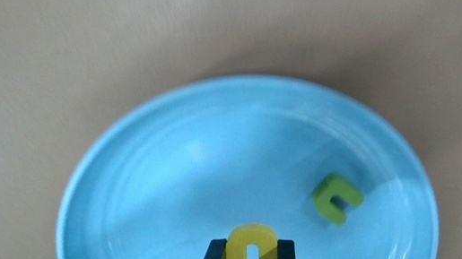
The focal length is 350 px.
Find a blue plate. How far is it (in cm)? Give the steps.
Position in the image: (219, 155)
Endpoints: (66, 190), (433, 195)
Apparent size = sqrt((433 - 66)^2 + (195 - 190)^2) = 367 px
Actual size: about 18.1 cm
Distance from the camera = focal length * actual size / apparent size = 350 * 18.1 / 367 = 17.3 cm
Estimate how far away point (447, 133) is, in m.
0.195
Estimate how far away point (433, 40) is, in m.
0.178
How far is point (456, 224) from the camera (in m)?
0.215
